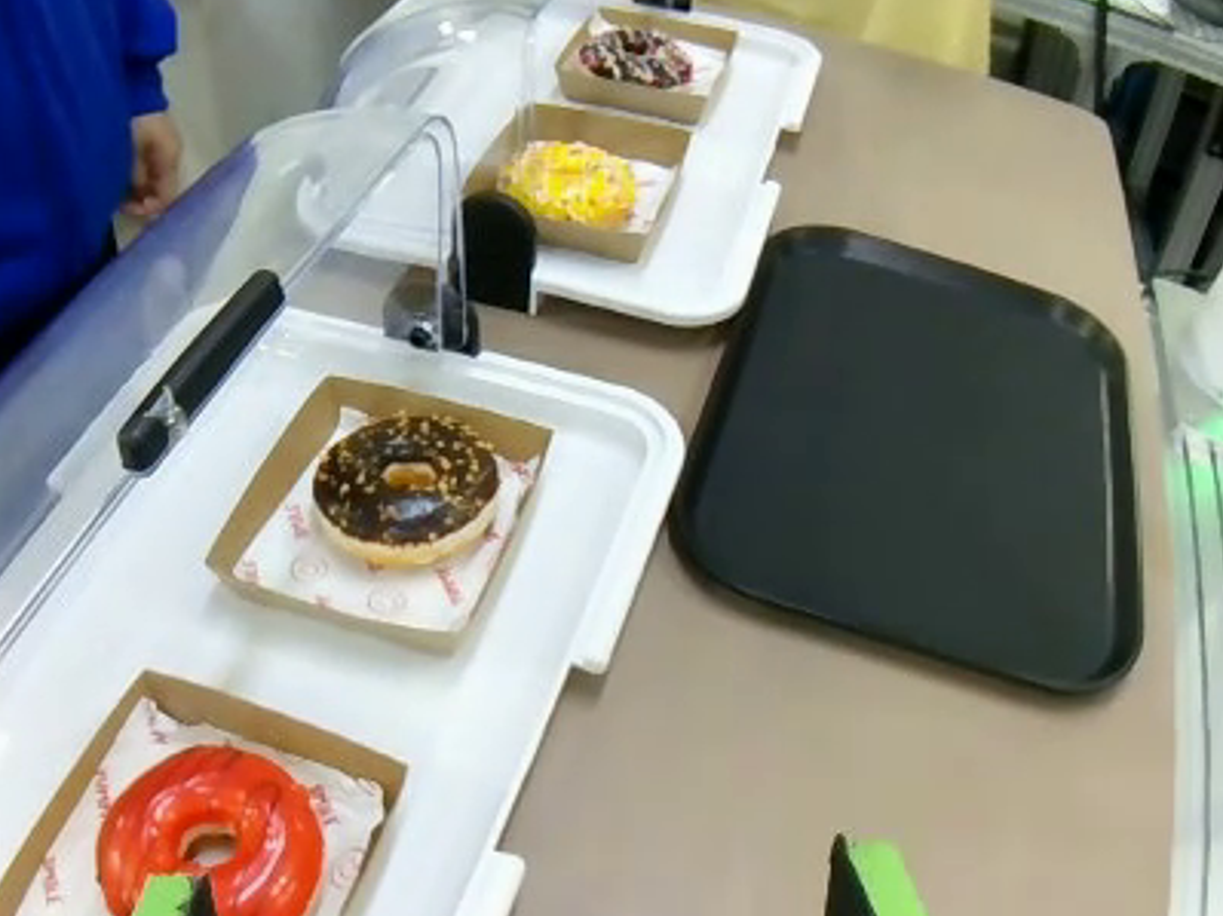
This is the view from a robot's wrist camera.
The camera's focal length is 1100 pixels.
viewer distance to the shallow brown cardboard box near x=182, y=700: 47.8cm.
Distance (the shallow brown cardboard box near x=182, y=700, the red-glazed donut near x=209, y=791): 6.0cm.
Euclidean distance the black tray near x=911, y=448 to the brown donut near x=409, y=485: 29.6cm.
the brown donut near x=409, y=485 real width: 9.1cm.
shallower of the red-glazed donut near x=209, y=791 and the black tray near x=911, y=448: The red-glazed donut.
